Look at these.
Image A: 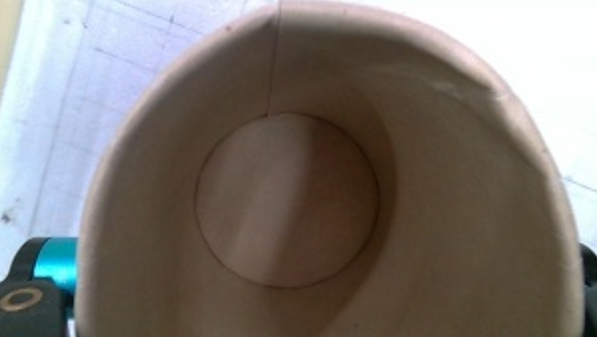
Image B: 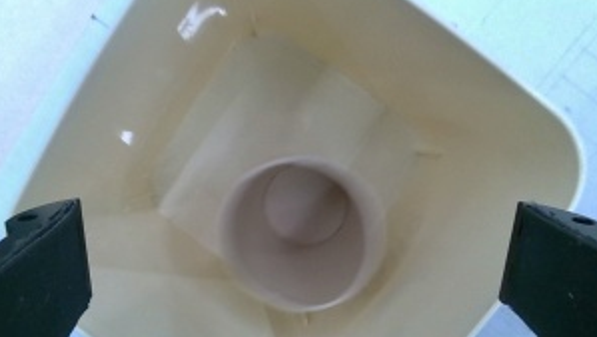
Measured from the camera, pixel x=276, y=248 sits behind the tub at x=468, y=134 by 68 millimeters.
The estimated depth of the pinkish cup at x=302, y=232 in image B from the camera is 286 millimeters.
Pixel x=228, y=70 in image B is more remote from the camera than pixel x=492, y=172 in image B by 77 millimeters.
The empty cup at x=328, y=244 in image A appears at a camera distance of 153 millimeters.
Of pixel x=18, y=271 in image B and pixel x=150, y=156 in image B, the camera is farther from pixel x=150, y=156 in image B.
